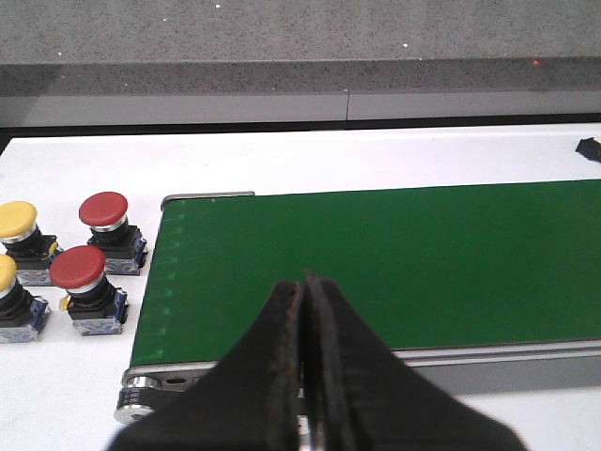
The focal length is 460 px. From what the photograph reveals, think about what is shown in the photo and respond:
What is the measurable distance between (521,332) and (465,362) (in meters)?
0.041

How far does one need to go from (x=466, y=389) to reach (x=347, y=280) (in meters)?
0.115

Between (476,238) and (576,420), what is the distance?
5.61 inches

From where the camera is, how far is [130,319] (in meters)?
0.390

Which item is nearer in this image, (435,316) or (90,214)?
(435,316)

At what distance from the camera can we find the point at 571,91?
0.558m

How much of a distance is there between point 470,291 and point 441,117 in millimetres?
315

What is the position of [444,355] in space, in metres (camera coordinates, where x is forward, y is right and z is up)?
(0.296, 0.091, -0.096)

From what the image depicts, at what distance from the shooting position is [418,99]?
1.832ft

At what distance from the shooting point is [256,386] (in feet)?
0.214

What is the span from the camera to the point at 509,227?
1.202 ft

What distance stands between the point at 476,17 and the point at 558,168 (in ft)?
0.712

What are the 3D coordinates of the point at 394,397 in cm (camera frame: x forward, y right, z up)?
(6.2, 1.2, -2.6)

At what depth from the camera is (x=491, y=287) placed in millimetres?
325

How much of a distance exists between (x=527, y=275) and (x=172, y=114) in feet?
1.400

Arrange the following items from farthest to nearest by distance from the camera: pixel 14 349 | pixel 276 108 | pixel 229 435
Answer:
1. pixel 276 108
2. pixel 14 349
3. pixel 229 435

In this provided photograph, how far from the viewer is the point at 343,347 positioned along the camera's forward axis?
0.076 meters

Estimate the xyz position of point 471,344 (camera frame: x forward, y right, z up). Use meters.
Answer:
(0.296, 0.109, -0.089)

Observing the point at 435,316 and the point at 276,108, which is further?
the point at 276,108

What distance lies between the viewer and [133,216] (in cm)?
47.4

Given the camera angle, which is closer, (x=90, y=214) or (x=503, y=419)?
(x=503, y=419)

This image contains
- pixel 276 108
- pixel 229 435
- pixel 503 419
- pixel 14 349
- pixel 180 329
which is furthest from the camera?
pixel 276 108

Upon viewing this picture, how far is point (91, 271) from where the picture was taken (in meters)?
0.334
